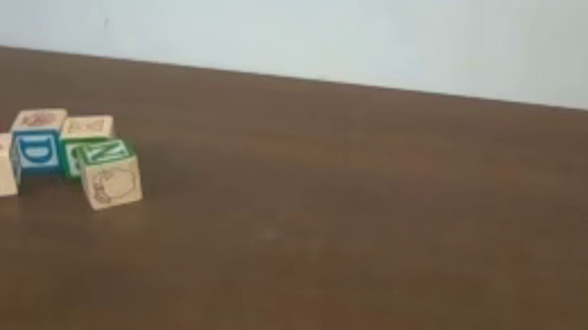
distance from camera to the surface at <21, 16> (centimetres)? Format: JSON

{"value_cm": 69.6}

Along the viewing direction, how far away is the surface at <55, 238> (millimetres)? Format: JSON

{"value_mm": 443}

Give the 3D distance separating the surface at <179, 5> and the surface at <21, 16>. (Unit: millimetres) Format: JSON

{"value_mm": 151}

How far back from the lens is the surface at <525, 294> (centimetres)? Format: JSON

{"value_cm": 38.5}

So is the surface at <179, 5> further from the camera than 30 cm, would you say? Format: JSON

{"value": true}

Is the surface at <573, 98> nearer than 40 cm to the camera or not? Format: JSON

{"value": false}

